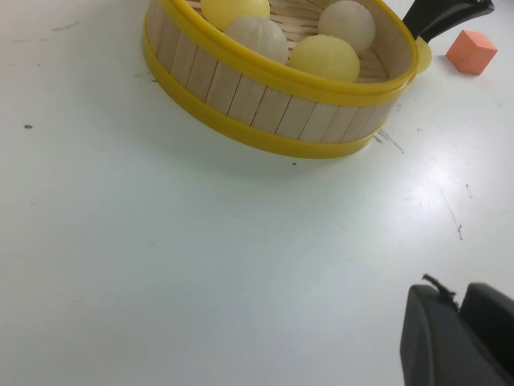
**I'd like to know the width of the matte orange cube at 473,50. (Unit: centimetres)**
Something like 4.7 centimetres.

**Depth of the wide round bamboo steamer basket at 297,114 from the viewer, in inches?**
13.4 inches.

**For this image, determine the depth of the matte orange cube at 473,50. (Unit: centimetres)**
About 55.6 centimetres.

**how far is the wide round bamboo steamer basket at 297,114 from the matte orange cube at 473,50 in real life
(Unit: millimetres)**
Straight line: 325 millimetres.

